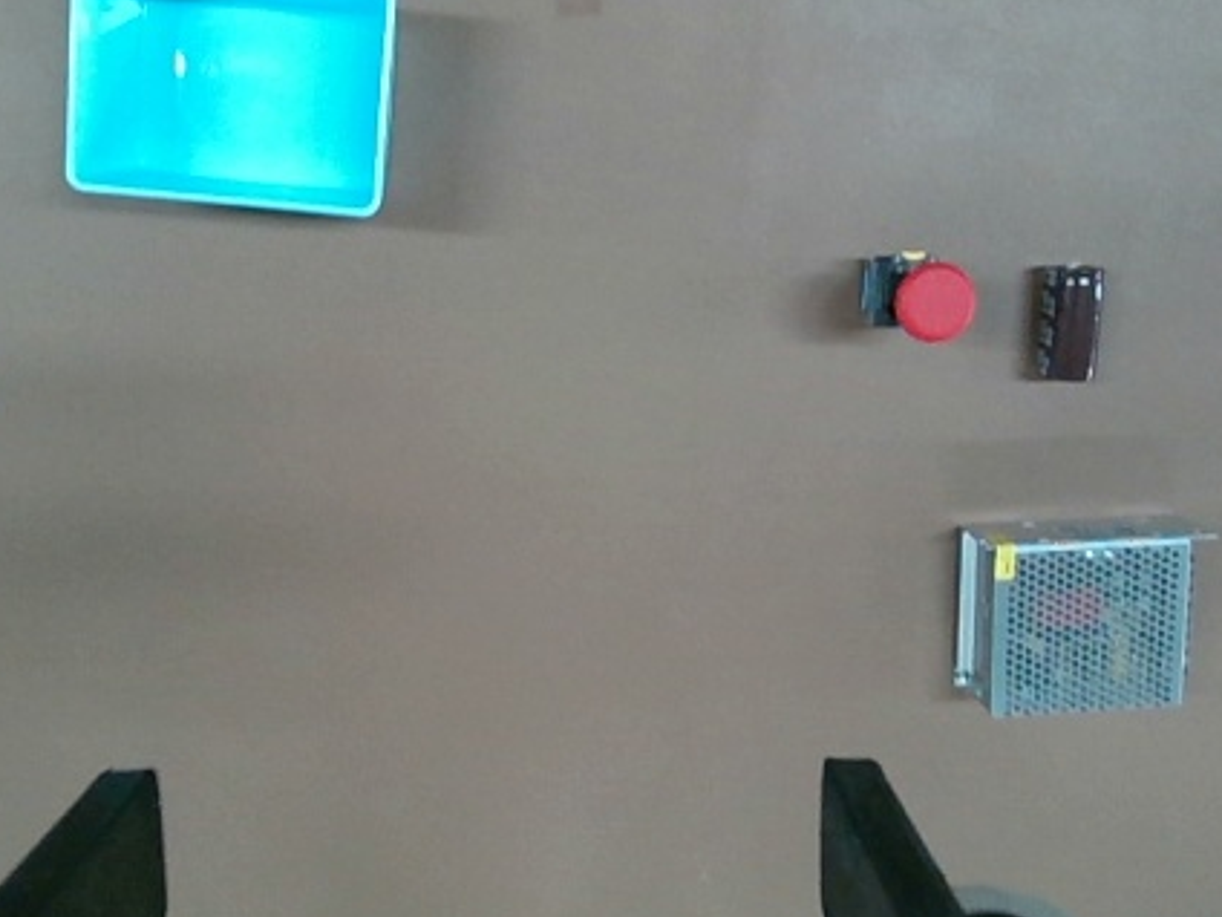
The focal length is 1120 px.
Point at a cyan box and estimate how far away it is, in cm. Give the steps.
Position in the image: (229, 79)
Edges: (69, 67), (391, 98)
Apparent span = √((391 − 69)² + (98 − 67)²) = 323 px
Physical span ≈ 15.1 cm
Depth = focal length × physical span ÷ apparent span = 1120 × 15.1 ÷ 323 = 52.4 cm
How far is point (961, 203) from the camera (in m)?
0.600
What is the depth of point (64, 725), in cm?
62.4
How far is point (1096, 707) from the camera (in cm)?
61.7
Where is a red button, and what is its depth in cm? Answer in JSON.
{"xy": [920, 298], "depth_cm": 52.9}
